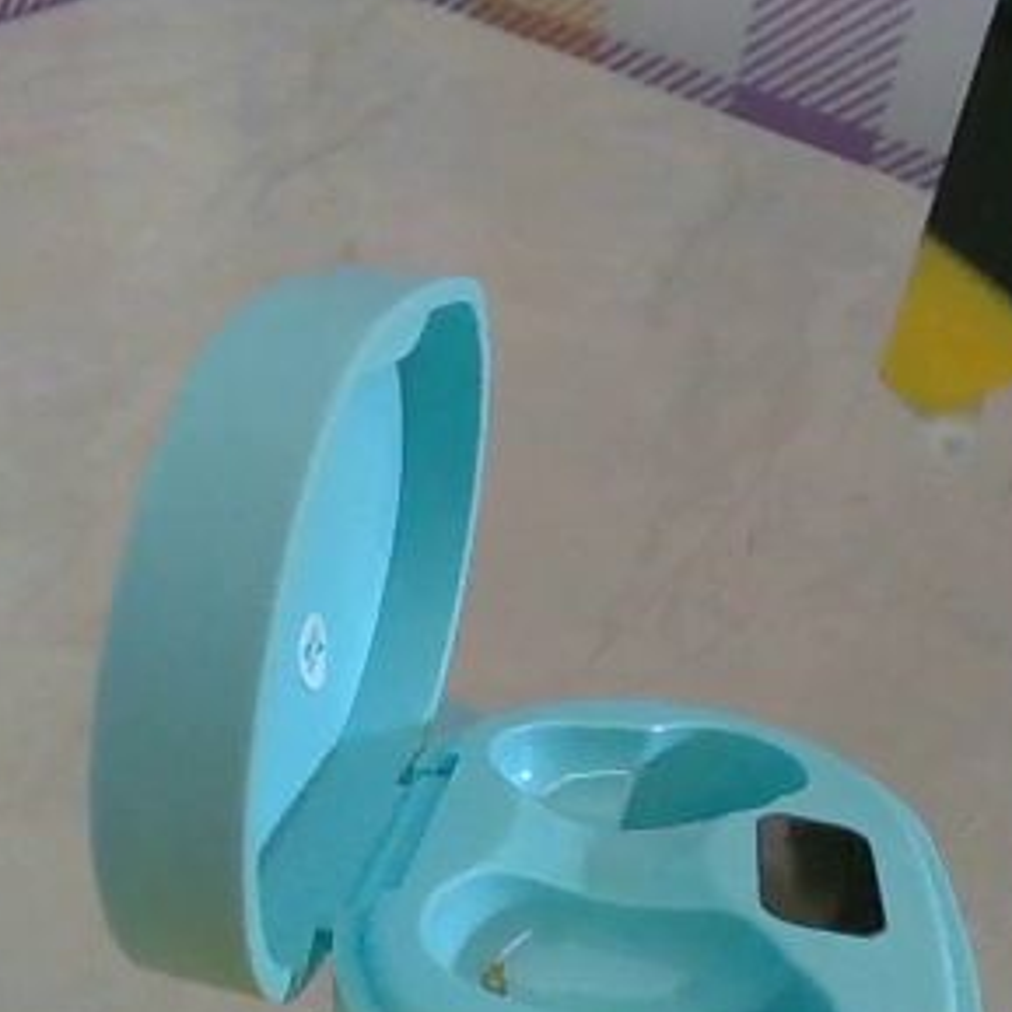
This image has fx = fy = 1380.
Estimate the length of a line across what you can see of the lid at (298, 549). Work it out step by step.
Actual size ~ 5.0 cm
Endpoints: (206, 979), (358, 270)
Apparent size = sqrt((358 - 206)**2 + (979 - 270)**2) = 725 px
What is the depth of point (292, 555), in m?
0.083
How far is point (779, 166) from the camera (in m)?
0.671
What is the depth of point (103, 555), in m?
0.402
